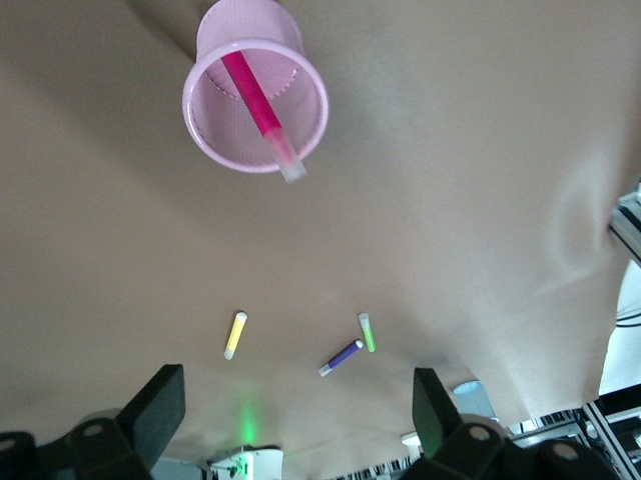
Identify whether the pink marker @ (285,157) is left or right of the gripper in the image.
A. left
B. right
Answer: A
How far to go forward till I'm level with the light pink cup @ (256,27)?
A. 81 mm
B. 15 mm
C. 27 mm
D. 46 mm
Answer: A
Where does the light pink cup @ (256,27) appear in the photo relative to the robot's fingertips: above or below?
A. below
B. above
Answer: B
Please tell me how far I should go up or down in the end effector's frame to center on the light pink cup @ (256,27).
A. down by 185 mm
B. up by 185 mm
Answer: B
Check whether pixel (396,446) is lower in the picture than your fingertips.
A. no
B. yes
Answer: B
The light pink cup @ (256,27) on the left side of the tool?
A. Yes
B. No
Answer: A
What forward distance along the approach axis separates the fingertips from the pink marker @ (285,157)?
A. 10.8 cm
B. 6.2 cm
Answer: A
